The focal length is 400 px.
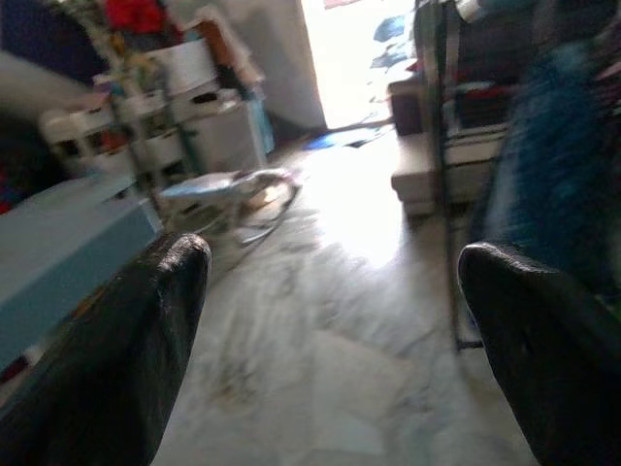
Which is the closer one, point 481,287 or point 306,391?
point 481,287

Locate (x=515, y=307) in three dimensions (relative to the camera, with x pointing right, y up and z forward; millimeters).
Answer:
(39, -15, 77)

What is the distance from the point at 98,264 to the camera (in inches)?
14.56

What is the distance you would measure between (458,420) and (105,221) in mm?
824

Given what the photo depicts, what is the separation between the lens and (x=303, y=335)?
1.190m

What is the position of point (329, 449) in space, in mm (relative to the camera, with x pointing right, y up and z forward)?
(32, -478, 860)

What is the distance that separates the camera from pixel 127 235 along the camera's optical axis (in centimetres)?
39.9

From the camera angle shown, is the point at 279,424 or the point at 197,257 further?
the point at 279,424

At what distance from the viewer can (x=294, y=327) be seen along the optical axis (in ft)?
4.037

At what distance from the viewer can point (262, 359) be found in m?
1.135

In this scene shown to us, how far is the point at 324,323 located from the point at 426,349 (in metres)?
0.319

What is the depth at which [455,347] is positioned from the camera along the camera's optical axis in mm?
982

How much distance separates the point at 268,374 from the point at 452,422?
1.593ft

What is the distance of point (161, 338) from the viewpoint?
68mm

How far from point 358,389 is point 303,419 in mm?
152

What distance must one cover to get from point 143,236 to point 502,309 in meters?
0.405

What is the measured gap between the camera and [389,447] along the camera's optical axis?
84.0 centimetres

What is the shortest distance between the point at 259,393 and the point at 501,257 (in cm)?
104.7

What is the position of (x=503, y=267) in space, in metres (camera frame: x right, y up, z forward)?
(0.039, -0.007, 0.082)

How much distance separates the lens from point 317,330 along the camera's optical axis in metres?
1.194

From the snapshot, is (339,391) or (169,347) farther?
(339,391)
